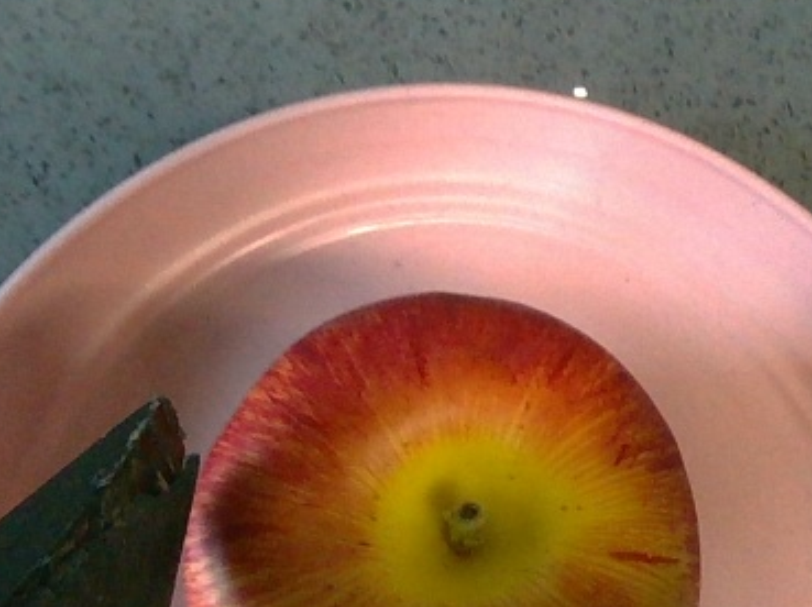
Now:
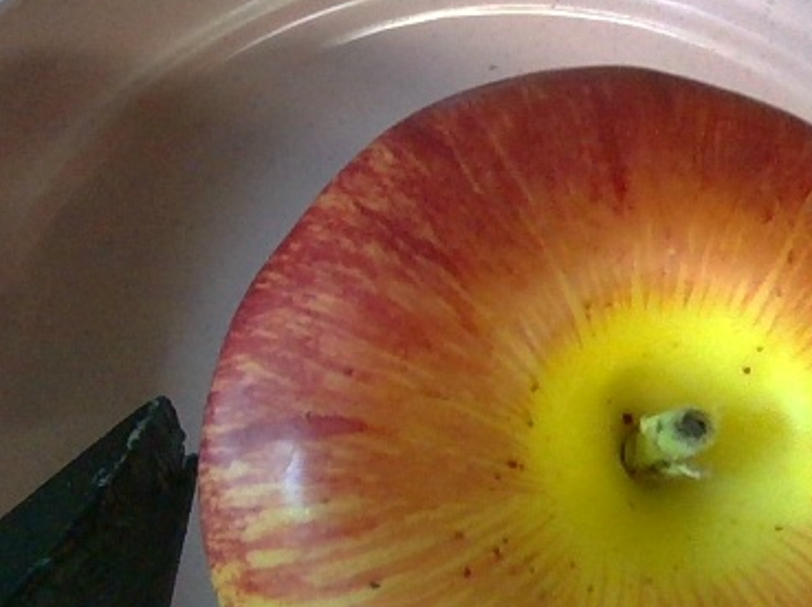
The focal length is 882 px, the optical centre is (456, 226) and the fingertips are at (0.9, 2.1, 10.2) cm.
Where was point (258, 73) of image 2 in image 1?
[226, 284]
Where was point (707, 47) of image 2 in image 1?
[557, 235]
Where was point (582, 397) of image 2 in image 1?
[410, 500]
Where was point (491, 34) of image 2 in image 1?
[395, 240]
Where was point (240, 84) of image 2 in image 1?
[212, 294]
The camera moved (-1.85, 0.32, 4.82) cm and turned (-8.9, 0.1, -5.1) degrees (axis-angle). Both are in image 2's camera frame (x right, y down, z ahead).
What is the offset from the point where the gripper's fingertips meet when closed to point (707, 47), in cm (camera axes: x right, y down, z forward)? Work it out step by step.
Match in image 1: (557, 235)
Lens distortion: small
With the camera's turn undone = (557, 235) rotated by (8.9, -0.1, 5.1) degrees = (561, 106)
Disparity in x = 561 - 707 = -146 px
Pixels from centre = 561 - 456 = 105 px
Depth = (focal length · move right - pixels from centre · move ahead) / disparity = (882 · (-1.85) - 105 · 4.82) / (-146) = (-1631.7 - 506.1) / (-146) = -2137.8 / (-146) = 14.6 cm
Right of the camera = (x - centre x) · depth / focal length = (707 - 456) · 14.6 / 882 = 4.2 cm
Down from the camera = (y - centre y) · depth / focal length = (47 - 226) · 14.6 / 882 = -3.0 cm
From the fingertips = (right, down, depth) - fingertips = (4.2, -3.0, 14.6) - (0.9, 2.1, 10.2) = (3.3, -5.1, 4.4) cm
Would closing now pinch that exact spot? no
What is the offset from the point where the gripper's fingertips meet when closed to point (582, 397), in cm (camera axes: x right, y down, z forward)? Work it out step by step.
Match in image 1: (410, 500)
Lens distortion: small
With the camera's turn undone = (410, 500) rotated by (8.9, -0.1, 5.1) degrees = (393, 351)
Disparity in x = 393 - 582 = -189 px
Pixels from centre = 393 - 456 = -63 px
Depth = (focal length · move right - pixels from centre · move ahead) / disparity = (882 · (-1.85) - (-63) · 4.82) / (-189) = (-1631.7 - (-303.66)) / (-189) = -1328.04 / (-189) = 7.0 cm
Right of the camera = (x - centre x) · depth / focal length = (582 - 456) · 7.0 / 882 = 1.0 cm
Down from the camera = (y - centre y) · depth / focal length = (397 - 226) · 7.0 / 882 = 1.4 cm
From the fingertips = (right, down, depth) - fingertips = (1.0, 1.4, 7.0) - (0.9, 2.1, 10.2) = (0.1, -0.7, -3.2) cm
Would closing now pinch that exact spot? no
